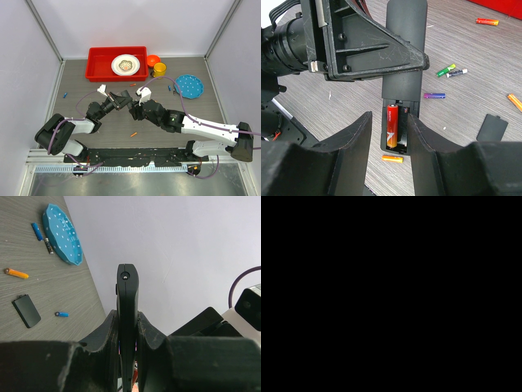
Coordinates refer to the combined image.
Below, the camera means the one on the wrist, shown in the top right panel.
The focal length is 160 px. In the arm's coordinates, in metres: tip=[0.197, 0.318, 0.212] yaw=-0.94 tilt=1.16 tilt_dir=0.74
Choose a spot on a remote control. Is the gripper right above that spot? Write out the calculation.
Remote control: pixel (404, 86)
Where the gripper would land: (389, 117)
Gap right in the picture: about 0.015 m
Gap up in the picture: about 0.027 m
Picture right, in the arm's axes = (cos(yaw), sin(yaw)) = (cos(-0.94), sin(-0.94)) = (0.590, -0.808)
Picture up, in the arm's axes = (-sin(yaw), cos(yaw)) = (0.808, 0.590)
Move = gap right * picture right + gap up * picture up = 0.015 * (0.590, -0.808) + 0.027 * (0.808, 0.590) = (0.031, 0.004) m
Target = tip + move = (0.197, 0.318) + (0.031, 0.004) = (0.228, 0.322) m
Length of the move = sqrt(0.031^2 + 0.004^2) = 0.031 m
Lined up (within 0.02 m)? 0.031 >= 0.02, so no
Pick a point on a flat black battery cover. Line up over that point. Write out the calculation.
Flat black battery cover: pixel (492, 127)
Where the gripper would land: (389, 117)
Gap right in the picture: about 0.147 m
Gap up in the picture: about 0.005 m, ignoring height (the point only appears below the landing spot because of the viewpoint)
Picture right, in the arm's axes = (cos(yaw), sin(yaw)) = (cos(-0.94), sin(-0.94)) = (0.590, -0.808)
Picture up, in the arm's axes = (-sin(yaw), cos(yaw)) = (0.808, 0.590)
Move = gap right * picture right + gap up * picture up = 0.147 * (0.590, -0.808) + 0.005 * (0.808, 0.590) = (0.091, -0.116) m
Target = tip + move = (0.197, 0.318) + (0.091, -0.116) = (0.288, 0.202) m
Length of the move = sqrt(0.091^2 + (-0.116)^2) = 0.147 m
Lined up already (within 0.02 m)? 0.147 >= 0.02, so no
